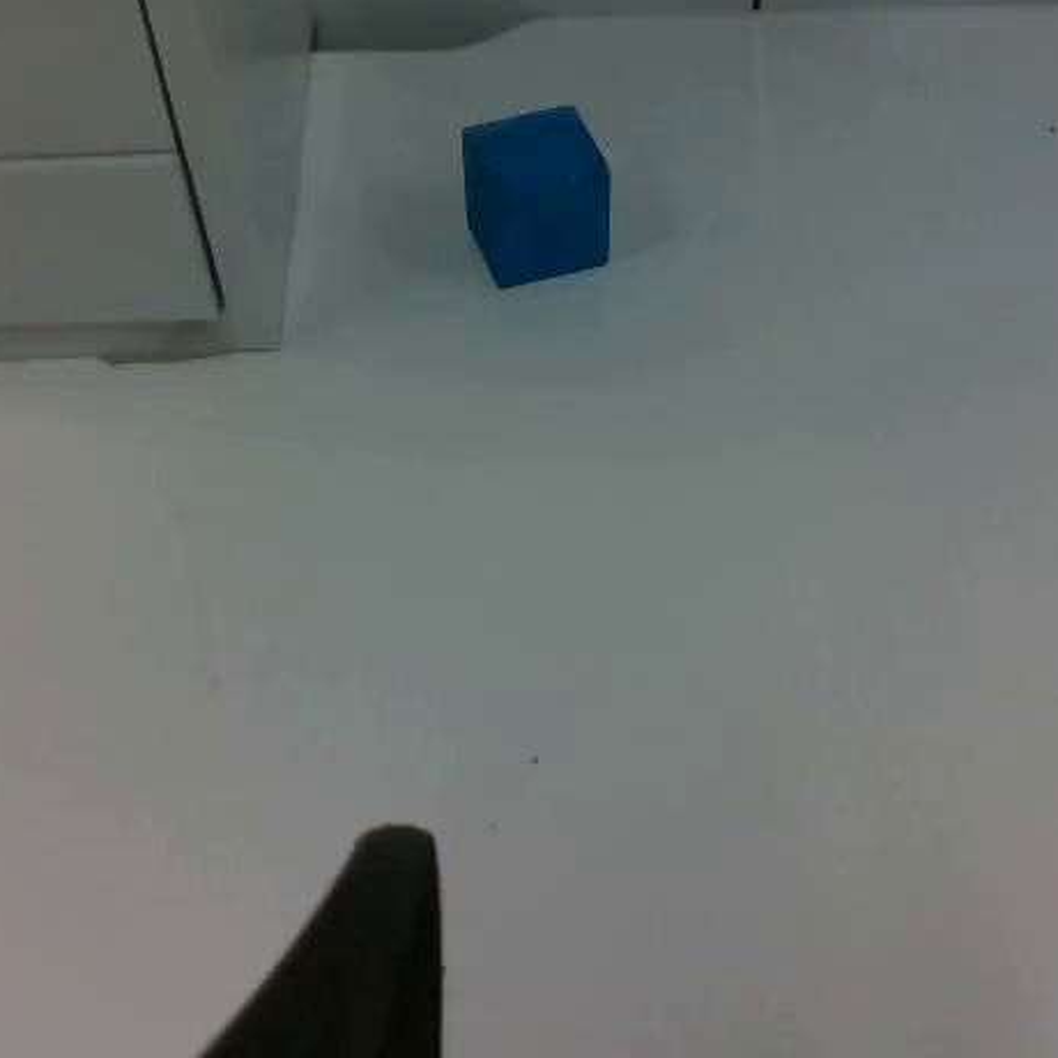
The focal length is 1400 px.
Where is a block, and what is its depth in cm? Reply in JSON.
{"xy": [534, 192], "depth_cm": 56.0}
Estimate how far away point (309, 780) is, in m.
0.442
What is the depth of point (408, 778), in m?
0.441
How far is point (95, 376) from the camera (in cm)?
56.9
